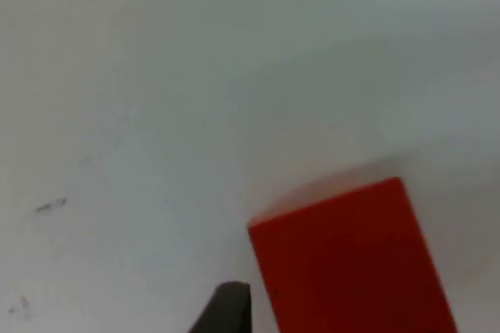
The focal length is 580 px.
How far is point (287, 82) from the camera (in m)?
0.232
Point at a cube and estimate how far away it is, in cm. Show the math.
Position in the image: (351, 275)
Edges: (273, 308), (430, 256)
Size in the image = √((430 − 273)² + (308 − 256)²) = 165 px
Real size ≈ 5.0 cm
Distance from the camera = focal length × real size / size in the image = 580 × 5.0 / 165 = 17.6 cm
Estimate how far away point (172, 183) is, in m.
0.222
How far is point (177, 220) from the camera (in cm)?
22.1
